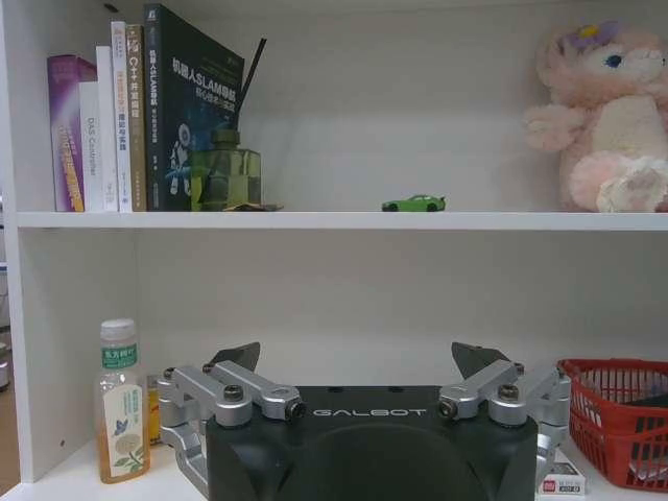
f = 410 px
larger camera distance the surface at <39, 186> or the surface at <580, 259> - The surface at <580, 259>
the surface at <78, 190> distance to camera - 54 cm
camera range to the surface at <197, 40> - 57 cm
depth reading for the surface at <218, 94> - 63 cm
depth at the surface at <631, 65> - 52 cm
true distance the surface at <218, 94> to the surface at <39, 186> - 28 cm
